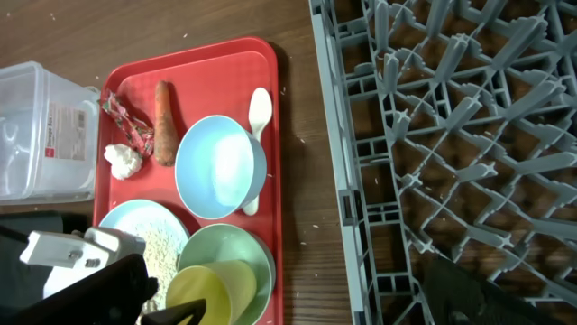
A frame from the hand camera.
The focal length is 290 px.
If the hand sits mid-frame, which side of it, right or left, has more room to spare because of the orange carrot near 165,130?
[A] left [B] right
B

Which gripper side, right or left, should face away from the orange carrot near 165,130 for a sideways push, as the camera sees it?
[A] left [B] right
B

